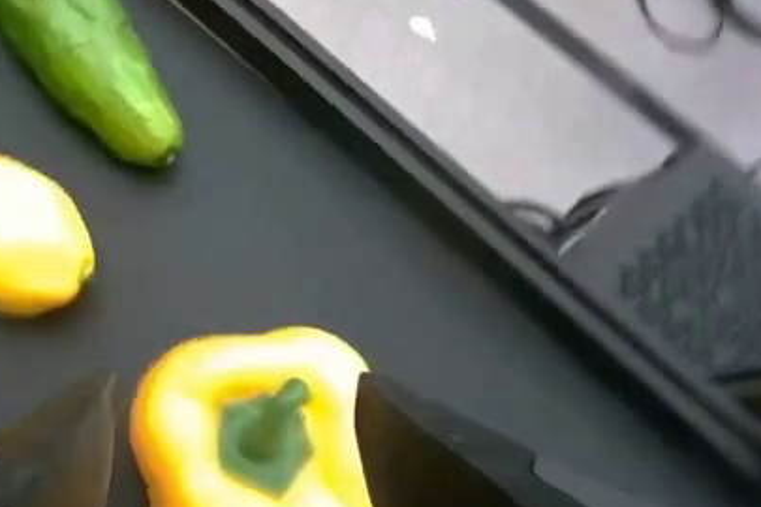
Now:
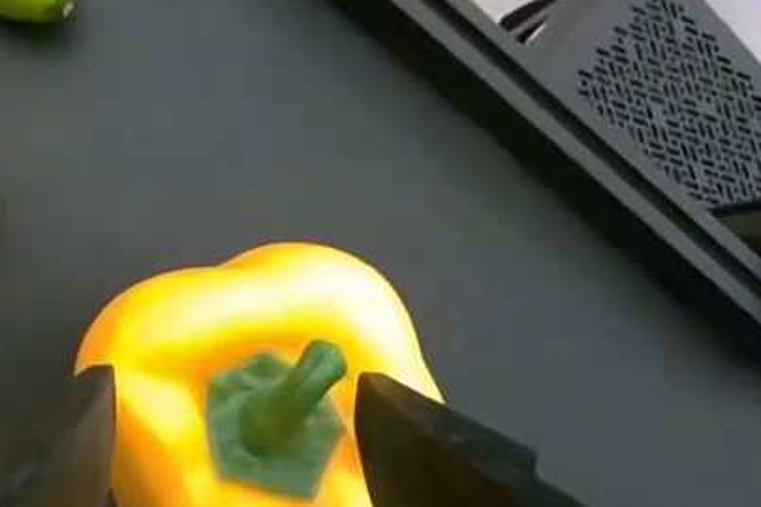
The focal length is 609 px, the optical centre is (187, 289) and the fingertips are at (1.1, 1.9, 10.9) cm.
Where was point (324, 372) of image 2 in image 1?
[294, 398]
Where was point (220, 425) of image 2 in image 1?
[227, 440]
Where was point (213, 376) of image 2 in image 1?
[226, 405]
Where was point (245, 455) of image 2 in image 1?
[248, 465]
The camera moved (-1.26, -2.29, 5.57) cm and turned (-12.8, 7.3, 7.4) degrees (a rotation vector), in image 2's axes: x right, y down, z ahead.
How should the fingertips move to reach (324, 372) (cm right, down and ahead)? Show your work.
In image 1: (294, 398)
Lens distortion: small
Corrected for the turn = (294, 398) rotated by (12.8, -7.3, -7.4) degrees = (218, 251)
Parallax in y = 251 - 372 = -121 px
Pixels from centre = 251 - 289 = -38 px
Depth = (focal length × move down - pixels from centre × move ahead) / parallax = (609 × (-2.29) - (-38) × 5.57) / (-121) = (-1394.61 - (-211.66)) / (-121) = -1182.95 / (-121) = 9.8 cm
Right of the camera = (x - centre x) × depth / focal length = (324 - 187) × 9.8 / 609 = 2.2 cm
Down from the camera = (y - centre y) × depth / focal length = (372 - 289) × 9.8 / 609 = 1.3 cm
Offset = (right, down, depth) - fingertips = (2.2, 1.3, 9.8) - (1.1, 1.9, 10.9) = (1.1, -0.6, -1.1) cm
Between the fingers? yes
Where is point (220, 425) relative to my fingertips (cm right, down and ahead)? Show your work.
In image 1: (227, 440)
Lens distortion: small
Corrected for the turn = (227, 440) rotated by (12.8, -7.3, -7.4) degrees = (159, 300)
Parallax in y = 300 - 425 = -125 px
Pixels from centre = 300 - 289 = 11 px
Depth = (focal length × move down - pixels from centre × move ahead) / parallax = (609 × (-2.29) - 11 × 5.57) / (-125) = (-1394.61 - 61.27) / (-125) = -1455.88 / (-125) = 11.6 cm
Right of the camera = (x - centre x) × depth / focal length = (220 - 187) × 11.6 / 609 = 0.6 cm
Down from the camera = (y - centre y) × depth / focal length = (425 - 289) × 11.6 / 609 = 2.6 cm
Offset = (right, down, depth) - fingertips = (0.6, 2.6, 11.6) - (1.1, 1.9, 10.9) = (-0.5, 0.7, 0.7) cm
Between the fingers? yes
